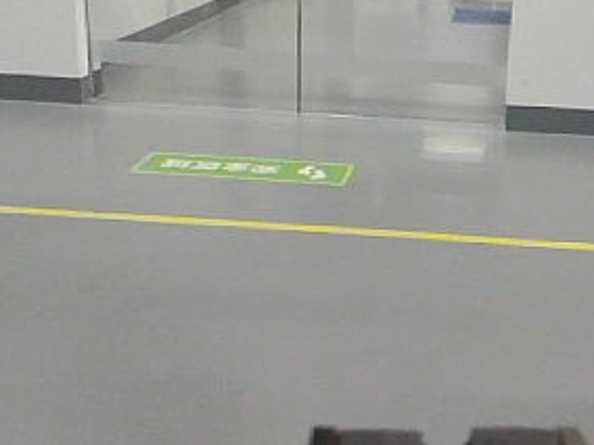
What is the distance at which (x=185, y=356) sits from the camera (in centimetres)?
227.9

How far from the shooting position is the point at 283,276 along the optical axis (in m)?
2.703

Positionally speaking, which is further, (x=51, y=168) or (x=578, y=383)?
(x=51, y=168)

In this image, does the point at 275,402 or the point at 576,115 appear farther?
the point at 576,115

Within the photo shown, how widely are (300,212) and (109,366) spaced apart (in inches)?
43.30

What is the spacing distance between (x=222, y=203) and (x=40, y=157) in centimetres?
86.9

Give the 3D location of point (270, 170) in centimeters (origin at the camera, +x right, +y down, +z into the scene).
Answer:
(-8.7, -18.3, 363.6)

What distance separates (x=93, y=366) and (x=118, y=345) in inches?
4.14

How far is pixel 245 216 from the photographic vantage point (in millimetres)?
3177

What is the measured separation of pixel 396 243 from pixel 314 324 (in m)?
0.598

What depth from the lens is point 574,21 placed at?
4.115 meters

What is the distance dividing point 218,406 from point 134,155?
1.923 meters

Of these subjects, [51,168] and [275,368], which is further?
[51,168]

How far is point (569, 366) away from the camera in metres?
2.195

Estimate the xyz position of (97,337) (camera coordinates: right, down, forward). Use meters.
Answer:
(-0.437, 0.257, 2.381)

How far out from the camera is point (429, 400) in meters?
2.063

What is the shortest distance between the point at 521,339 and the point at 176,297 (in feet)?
2.795

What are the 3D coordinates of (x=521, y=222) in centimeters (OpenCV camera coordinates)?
(69.0, 0.0, 309.9)

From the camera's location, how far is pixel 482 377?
2.152 meters

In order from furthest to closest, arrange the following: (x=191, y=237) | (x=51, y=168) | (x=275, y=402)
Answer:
(x=51, y=168), (x=191, y=237), (x=275, y=402)

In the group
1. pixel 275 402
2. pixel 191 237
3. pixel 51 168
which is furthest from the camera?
pixel 51 168

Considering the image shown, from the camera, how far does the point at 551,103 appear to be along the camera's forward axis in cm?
422.7

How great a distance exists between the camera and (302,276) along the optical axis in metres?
2.701
